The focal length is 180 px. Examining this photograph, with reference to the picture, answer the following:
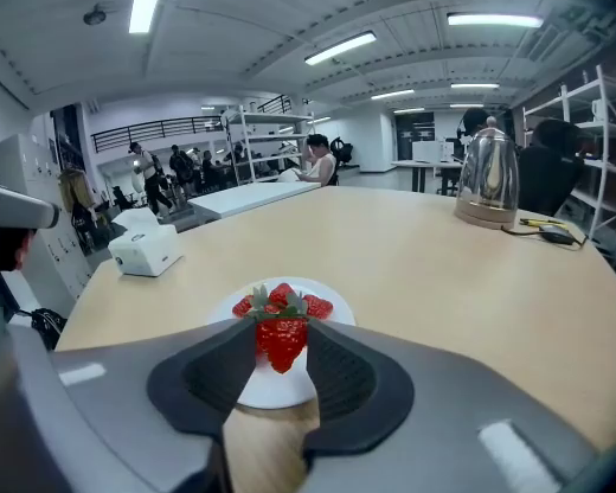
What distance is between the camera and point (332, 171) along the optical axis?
170.5cm

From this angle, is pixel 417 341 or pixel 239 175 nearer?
pixel 417 341

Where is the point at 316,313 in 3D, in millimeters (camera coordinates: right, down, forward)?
(9, 61, 161)

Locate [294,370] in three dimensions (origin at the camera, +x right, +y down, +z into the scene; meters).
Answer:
(-0.009, 0.099, 0.128)

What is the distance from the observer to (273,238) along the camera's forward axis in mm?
376

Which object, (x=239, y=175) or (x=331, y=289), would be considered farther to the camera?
(x=239, y=175)

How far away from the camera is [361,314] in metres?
0.184

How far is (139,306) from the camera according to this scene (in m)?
0.197

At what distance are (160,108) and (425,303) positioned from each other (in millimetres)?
7464

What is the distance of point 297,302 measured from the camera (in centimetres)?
15.9

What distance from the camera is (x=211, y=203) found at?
83.8cm

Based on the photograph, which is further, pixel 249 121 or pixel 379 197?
pixel 249 121

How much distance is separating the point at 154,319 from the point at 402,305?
30.4 centimetres

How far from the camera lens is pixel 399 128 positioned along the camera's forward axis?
14.770 feet

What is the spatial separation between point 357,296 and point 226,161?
166.81 inches

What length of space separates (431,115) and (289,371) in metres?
6.464

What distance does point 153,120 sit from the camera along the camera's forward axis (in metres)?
3.694
